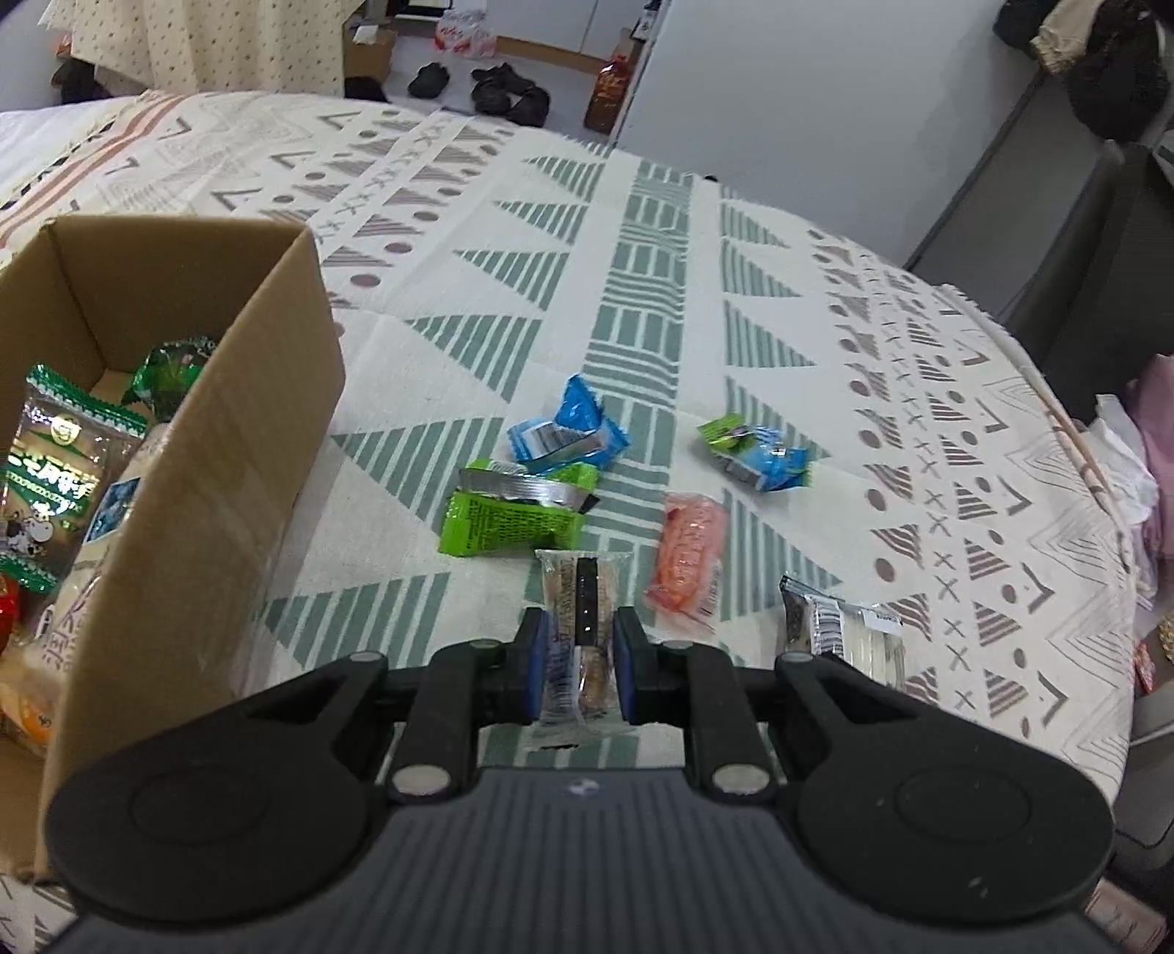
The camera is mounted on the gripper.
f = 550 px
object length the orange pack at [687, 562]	6 cm
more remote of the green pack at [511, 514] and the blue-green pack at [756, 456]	the blue-green pack
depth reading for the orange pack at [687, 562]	21 cm
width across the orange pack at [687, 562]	3 cm
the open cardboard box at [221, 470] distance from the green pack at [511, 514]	11 cm
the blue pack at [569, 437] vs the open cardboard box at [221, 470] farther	the blue pack
